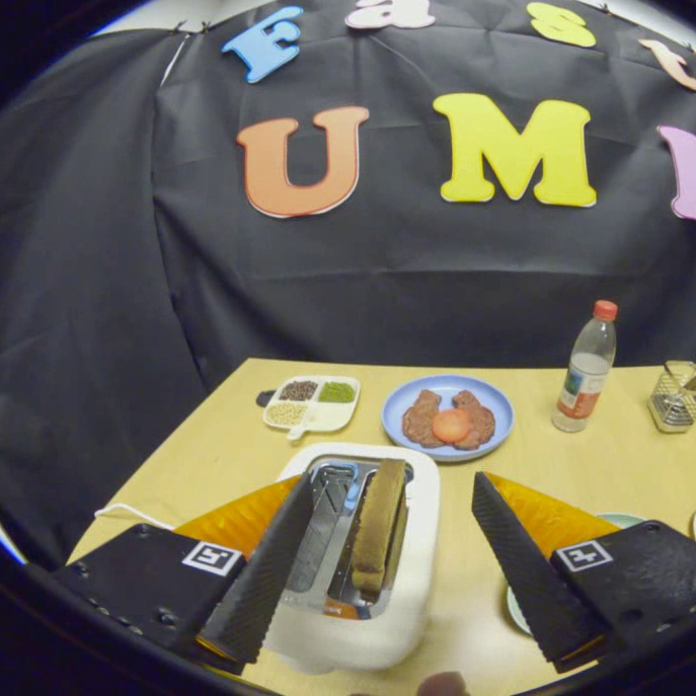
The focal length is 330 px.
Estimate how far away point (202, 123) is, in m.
0.546
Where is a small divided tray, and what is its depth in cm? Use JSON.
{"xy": [302, 413], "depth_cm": 52.6}
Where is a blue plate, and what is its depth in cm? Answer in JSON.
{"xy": [447, 385], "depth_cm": 58.7}
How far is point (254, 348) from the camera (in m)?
0.827
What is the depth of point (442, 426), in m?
0.473
